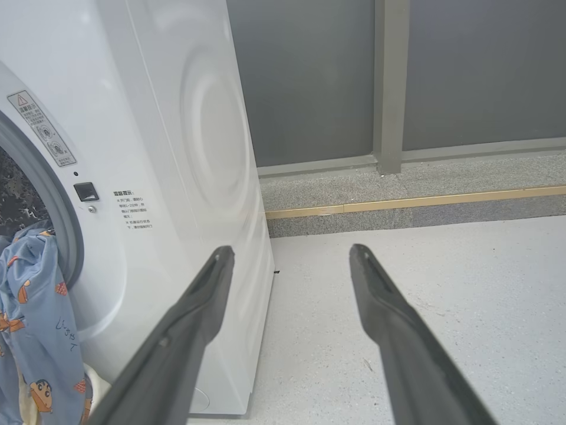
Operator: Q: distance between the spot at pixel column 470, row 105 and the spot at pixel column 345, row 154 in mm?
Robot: 529 mm
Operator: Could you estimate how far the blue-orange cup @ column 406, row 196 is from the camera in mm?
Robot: not in the image
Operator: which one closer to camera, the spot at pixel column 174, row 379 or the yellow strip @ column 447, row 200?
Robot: the spot at pixel column 174, row 379
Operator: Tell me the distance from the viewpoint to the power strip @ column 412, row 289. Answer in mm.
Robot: not in this picture
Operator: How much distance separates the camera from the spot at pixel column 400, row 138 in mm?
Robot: 1136 mm
